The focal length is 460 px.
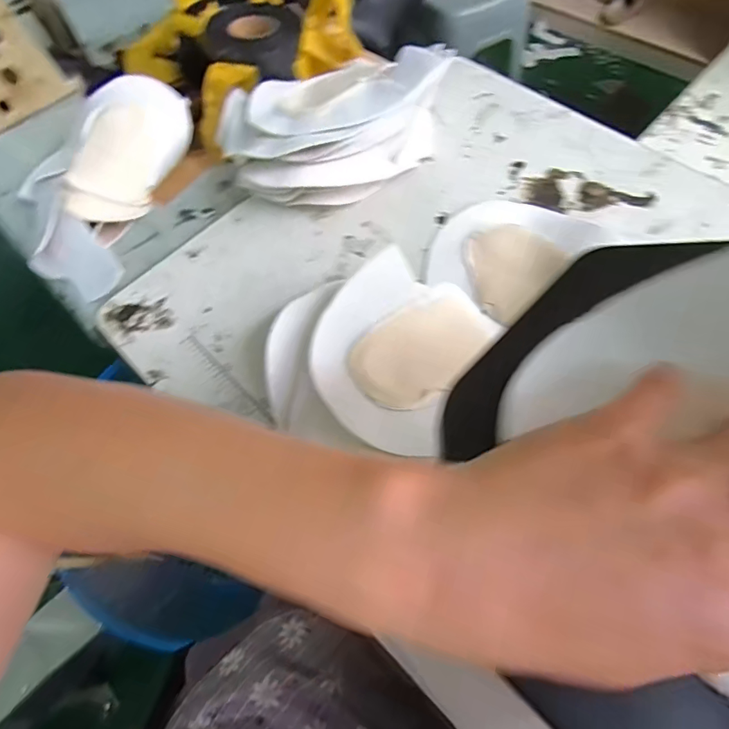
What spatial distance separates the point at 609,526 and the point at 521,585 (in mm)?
28

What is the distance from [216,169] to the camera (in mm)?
550

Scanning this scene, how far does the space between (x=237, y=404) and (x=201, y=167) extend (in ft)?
1.072

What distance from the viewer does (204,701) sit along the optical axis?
40.6 centimetres

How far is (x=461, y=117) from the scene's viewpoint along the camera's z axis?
1.700ft

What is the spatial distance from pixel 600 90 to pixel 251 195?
5.578 feet

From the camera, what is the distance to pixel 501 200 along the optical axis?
0.475 meters

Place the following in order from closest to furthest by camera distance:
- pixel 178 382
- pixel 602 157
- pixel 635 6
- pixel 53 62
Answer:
pixel 178 382
pixel 602 157
pixel 53 62
pixel 635 6

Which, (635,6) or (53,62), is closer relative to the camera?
(53,62)

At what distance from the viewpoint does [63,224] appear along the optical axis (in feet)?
1.494

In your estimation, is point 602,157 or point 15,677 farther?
point 15,677

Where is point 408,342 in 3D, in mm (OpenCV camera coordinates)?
(34, -17, 360)

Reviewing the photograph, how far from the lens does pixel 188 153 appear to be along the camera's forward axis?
1.798 feet

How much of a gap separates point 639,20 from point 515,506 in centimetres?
214.9

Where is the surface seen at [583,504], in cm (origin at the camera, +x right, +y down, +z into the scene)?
(5.9, 3.8, 12.3)

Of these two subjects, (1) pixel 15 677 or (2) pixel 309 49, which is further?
(1) pixel 15 677

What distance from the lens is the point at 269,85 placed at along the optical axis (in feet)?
1.596

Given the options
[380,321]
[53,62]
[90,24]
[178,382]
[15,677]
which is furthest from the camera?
[90,24]

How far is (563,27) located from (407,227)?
1.828 meters

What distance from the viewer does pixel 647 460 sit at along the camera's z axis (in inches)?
4.97

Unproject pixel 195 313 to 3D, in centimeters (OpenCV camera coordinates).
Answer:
(-16.1, -4.8, 43.6)

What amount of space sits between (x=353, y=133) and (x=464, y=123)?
0.156 metres

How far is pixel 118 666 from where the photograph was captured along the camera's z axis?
0.947 metres
